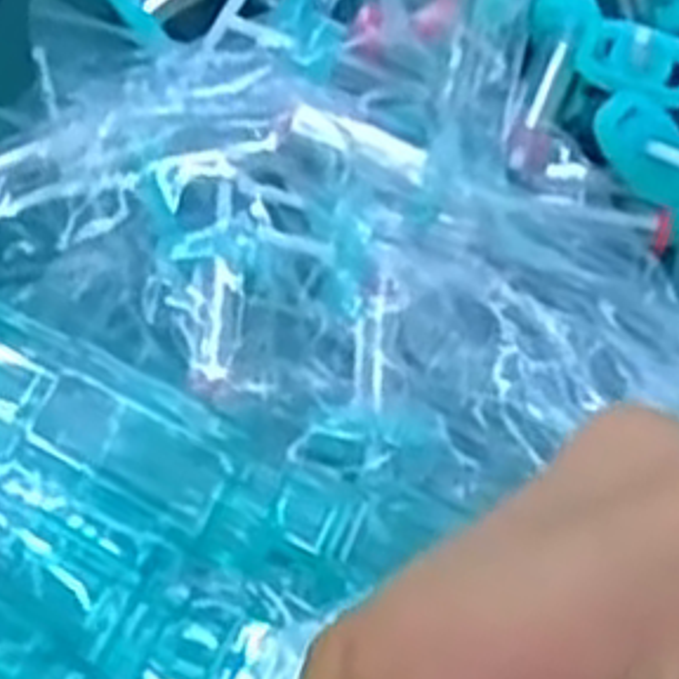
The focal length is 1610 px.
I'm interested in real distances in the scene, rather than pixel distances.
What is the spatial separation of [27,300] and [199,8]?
12.7cm

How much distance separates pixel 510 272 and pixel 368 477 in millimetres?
66

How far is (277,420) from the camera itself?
1.190 feet

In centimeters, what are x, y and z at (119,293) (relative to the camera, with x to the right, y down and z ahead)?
(-5.1, -1.1, 36.9)

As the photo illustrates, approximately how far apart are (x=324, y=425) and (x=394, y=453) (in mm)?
17

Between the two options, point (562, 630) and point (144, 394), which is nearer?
point (562, 630)

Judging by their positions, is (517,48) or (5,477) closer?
(5,477)

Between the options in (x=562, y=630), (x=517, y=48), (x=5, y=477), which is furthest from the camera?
(x=517, y=48)

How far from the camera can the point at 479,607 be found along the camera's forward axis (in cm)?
21.2

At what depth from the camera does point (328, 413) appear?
0.365m

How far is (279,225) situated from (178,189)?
0.026 meters

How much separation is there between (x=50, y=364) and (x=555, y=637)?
189mm

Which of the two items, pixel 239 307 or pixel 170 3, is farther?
pixel 170 3

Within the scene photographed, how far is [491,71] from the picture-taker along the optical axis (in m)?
0.421

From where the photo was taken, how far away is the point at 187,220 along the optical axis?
37.3cm

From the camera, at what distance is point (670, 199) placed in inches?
16.69

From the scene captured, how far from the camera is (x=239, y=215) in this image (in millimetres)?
375

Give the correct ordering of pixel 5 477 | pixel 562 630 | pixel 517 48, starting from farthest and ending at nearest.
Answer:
pixel 517 48 → pixel 5 477 → pixel 562 630

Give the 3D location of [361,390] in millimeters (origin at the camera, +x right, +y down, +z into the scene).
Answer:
(5, 12, 369)

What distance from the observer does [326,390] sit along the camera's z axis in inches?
14.49

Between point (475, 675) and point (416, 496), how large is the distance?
5.99 inches

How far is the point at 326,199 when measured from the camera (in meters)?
0.387

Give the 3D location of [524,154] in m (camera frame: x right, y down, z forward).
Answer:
(0.046, -0.047, 0.411)
